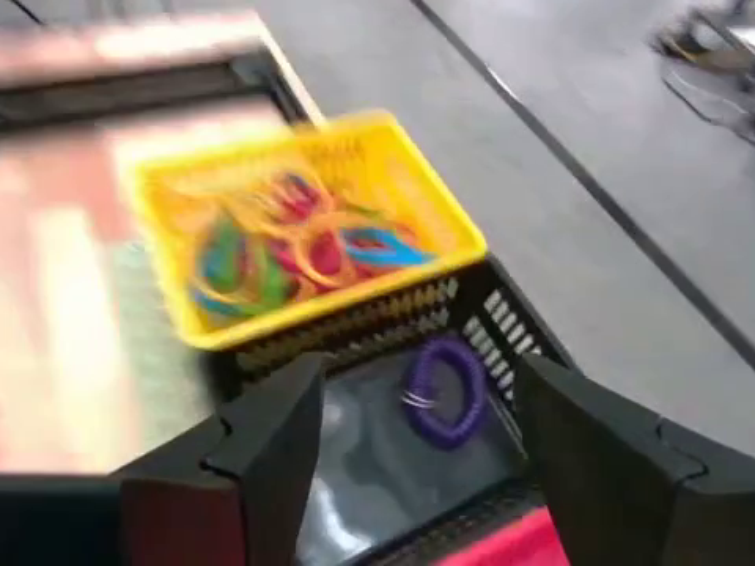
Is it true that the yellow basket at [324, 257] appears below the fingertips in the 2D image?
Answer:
no
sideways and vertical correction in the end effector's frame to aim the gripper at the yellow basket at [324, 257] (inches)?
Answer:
1.4 inches left, 0.8 inches down
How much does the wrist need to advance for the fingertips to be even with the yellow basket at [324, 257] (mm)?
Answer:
149 millimetres
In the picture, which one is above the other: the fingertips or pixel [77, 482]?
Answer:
the fingertips
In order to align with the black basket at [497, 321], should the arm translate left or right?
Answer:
right
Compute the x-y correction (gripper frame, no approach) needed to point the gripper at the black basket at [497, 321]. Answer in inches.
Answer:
2.1 inches right, 2.1 inches down
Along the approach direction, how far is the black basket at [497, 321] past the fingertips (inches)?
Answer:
5.7 inches
